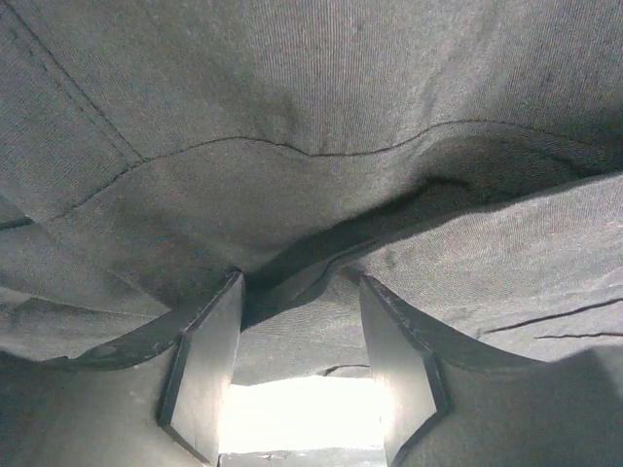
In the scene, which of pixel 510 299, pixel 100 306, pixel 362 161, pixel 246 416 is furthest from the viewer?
pixel 246 416

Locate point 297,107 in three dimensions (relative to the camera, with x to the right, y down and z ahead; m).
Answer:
(-0.002, -0.033, 0.098)

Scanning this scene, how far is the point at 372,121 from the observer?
0.103 m

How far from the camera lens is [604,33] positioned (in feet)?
0.320

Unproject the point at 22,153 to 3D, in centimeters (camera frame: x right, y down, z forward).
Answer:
(-7.0, -2.1, 9.5)

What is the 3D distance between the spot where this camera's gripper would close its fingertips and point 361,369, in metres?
0.115

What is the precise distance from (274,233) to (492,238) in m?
0.079

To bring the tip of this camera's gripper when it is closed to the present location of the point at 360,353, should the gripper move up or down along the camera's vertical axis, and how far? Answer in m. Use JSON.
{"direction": "down", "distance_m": 0.049}

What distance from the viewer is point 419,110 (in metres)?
0.105

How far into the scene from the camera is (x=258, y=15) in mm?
79

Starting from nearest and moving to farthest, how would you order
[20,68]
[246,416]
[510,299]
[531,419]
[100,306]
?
[531,419]
[20,68]
[100,306]
[510,299]
[246,416]

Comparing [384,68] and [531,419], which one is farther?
[384,68]

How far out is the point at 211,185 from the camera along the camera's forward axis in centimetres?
11.7

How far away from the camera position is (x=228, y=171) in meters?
0.114

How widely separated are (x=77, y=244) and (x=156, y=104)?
5.3 centimetres

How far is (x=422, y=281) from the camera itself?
15.9cm

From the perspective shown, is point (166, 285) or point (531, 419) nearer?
point (531, 419)

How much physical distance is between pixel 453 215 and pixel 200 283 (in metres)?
0.094

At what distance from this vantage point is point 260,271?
0.149 metres

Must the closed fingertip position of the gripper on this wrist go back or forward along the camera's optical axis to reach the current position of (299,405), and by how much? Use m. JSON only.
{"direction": "forward", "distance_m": 0.113}

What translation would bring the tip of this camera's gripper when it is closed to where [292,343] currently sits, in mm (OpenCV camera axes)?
(-4, 36, 45)

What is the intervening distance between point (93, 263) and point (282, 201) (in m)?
0.066

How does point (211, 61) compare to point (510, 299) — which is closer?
point (211, 61)

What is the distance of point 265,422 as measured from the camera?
0.880 feet

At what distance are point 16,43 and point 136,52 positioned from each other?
0.023 metres

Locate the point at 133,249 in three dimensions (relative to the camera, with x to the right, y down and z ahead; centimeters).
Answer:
(-5.6, 0.4, 12.6)

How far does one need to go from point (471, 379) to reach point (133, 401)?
4.9 cm
